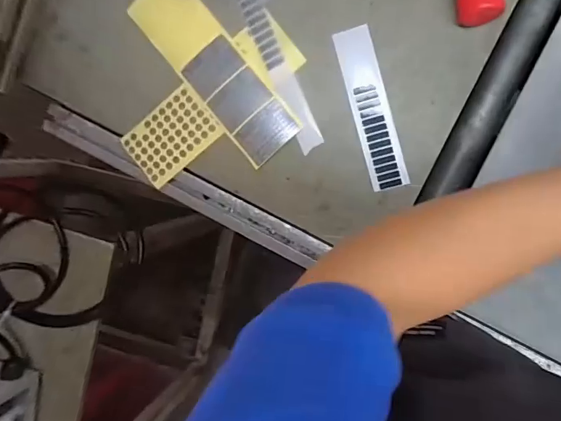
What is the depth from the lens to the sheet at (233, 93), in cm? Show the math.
Edges: (198, 52), (279, 150)
Real size across the line of sight ~ 16.1 cm
Apparent size = sqrt((279 - 198)**2 + (150 - 52)**2) = 127 px
Focal length ~ 430 px
Distance from the camera = focal length * real size / apparent size = 430 * 16.1 / 127 = 54.5 cm
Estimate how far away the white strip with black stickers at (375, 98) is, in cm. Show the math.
Edges: (349, 29), (392, 190)
Real size across the line of sight ~ 20.4 cm
Apparent size = sqrt((392 - 349)**2 + (190 - 29)**2) = 167 px
Distance from the camera = focal length * real size / apparent size = 430 * 20.4 / 167 = 52.5 cm
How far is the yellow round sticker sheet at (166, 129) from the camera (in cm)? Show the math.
Edges: (136, 166), (206, 104)
Real size across the line of sight ~ 12.3 cm
Apparent size = sqrt((206 - 136)**2 + (166 - 104)**2) = 94 px
Distance from the camera = focal length * real size / apparent size = 430 * 12.3 / 94 = 56.3 cm
